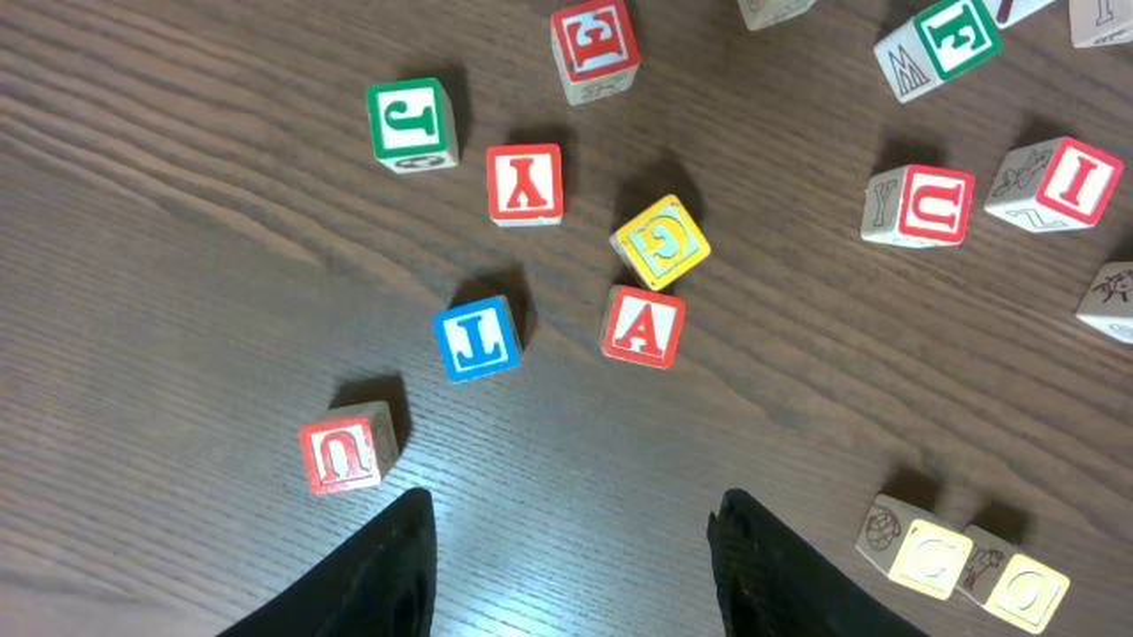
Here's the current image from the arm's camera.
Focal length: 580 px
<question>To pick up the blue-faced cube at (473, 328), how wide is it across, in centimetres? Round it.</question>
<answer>My estimate is 3 centimetres.</answer>
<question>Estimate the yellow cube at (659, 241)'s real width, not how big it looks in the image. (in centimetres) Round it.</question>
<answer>The yellow cube at (659, 241): about 3 centimetres.</answer>
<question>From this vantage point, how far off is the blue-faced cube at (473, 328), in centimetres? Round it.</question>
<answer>About 24 centimetres.</answer>
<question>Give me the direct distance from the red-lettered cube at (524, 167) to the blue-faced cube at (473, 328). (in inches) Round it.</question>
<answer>Somewhere around 3 inches.</answer>
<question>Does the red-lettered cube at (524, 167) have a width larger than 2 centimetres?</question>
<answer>Yep.</answer>
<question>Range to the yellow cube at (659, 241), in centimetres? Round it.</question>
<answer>24 centimetres from the camera.</answer>
